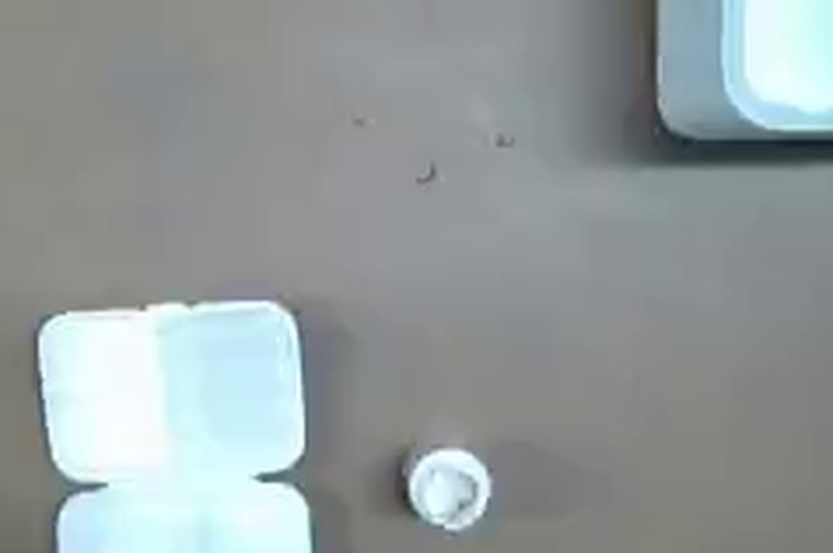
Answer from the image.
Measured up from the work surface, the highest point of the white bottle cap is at 0.03 meters.
